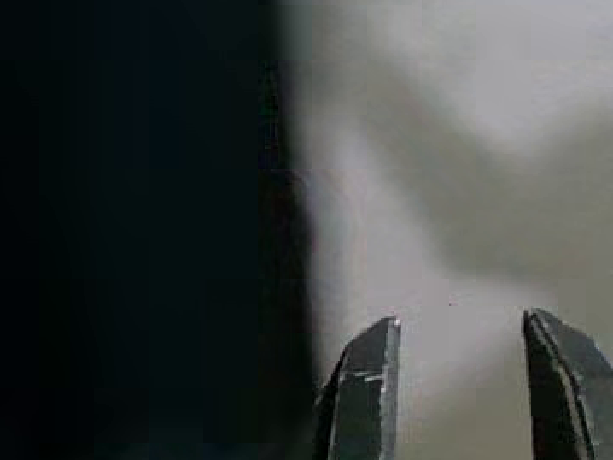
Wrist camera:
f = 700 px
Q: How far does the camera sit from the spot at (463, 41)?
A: 21.4 in
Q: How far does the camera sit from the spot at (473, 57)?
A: 21.5 in
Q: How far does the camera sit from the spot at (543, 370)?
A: 3.5 in
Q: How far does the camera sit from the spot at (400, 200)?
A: 24.1 in
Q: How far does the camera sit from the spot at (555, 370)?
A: 3.4 in
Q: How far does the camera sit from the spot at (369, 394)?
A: 3.4 in
